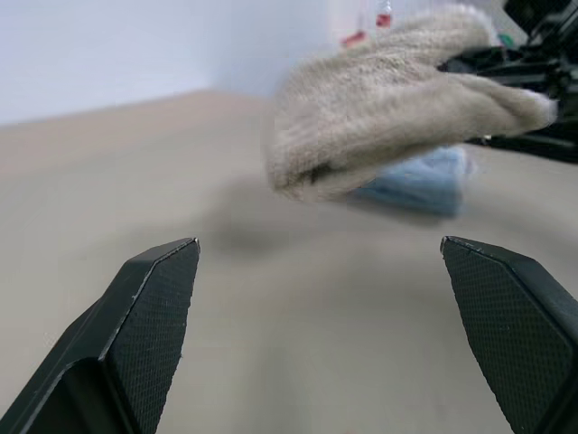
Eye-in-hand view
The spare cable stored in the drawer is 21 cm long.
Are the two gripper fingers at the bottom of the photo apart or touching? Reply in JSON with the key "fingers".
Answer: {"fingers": "apart"}
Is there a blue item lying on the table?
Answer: Yes, there is.
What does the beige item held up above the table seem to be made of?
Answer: It seems to be made of soft, fuzzy fabric.
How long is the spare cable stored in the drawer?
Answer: The spare cable is 21 cm long.
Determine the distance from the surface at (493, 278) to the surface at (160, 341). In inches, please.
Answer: A string stretched from the surface at (493, 278) to the surface at (160, 341) would measure 2.9 in.
